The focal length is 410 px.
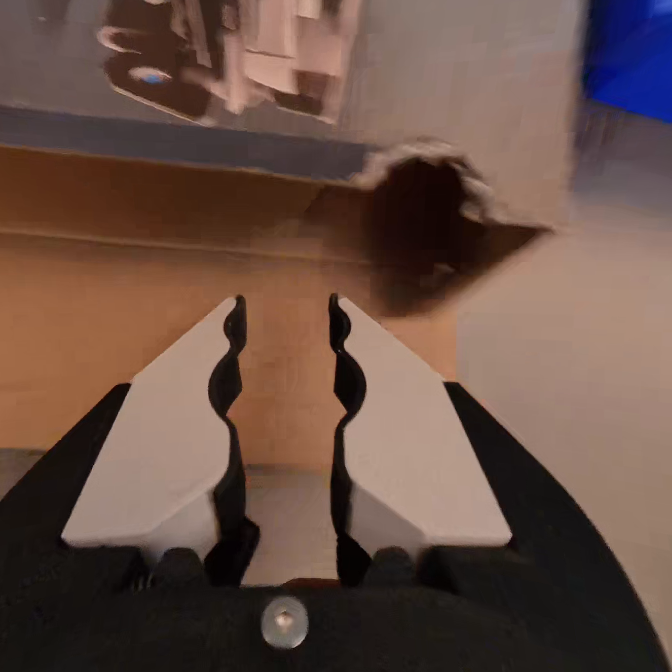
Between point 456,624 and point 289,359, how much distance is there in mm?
144

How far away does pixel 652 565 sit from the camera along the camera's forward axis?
0.214 m

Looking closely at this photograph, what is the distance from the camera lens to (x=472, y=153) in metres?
0.127

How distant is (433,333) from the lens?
19.8cm

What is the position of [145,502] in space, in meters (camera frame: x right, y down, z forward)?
(-0.032, 0.027, 0.064)

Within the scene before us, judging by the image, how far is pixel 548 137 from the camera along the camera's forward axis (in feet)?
0.426

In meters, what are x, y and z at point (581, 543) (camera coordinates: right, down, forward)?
(0.037, 0.032, 0.067)

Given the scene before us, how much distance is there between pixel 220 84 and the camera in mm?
116

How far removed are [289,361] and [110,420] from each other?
11.3 centimetres

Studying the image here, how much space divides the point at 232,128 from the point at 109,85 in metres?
0.038

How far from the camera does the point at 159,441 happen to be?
75 mm

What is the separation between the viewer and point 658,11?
6.13 inches

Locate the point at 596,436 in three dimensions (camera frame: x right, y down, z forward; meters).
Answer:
(0.122, 0.048, 0.210)

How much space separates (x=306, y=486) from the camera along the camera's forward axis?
7.44 inches

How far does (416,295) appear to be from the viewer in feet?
0.642
